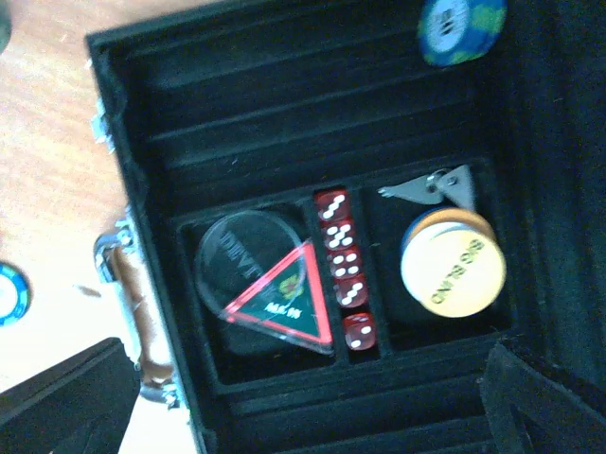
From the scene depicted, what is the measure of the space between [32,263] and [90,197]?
57mm

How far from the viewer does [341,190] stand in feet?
0.648

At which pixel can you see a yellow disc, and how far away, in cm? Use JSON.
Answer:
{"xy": [447, 266], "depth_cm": 19.7}

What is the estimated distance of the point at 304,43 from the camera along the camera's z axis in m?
0.205

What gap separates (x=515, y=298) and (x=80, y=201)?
0.257 meters

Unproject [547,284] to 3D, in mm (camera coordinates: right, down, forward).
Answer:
(122, 29, 183)

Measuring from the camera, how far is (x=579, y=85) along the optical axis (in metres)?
0.157

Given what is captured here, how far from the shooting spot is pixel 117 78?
0.611 feet

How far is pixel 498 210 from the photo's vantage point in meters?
0.196

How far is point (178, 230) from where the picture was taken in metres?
0.198

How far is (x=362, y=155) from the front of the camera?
0.686ft

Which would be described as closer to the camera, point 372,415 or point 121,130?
point 121,130

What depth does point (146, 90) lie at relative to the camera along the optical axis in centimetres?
20.3

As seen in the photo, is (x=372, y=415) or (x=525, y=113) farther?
(x=372, y=415)

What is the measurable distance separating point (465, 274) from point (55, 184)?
0.245 metres

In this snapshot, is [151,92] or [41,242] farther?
[41,242]

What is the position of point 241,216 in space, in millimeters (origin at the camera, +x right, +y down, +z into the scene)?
(-35, -6, 209)

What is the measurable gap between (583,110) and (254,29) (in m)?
0.164
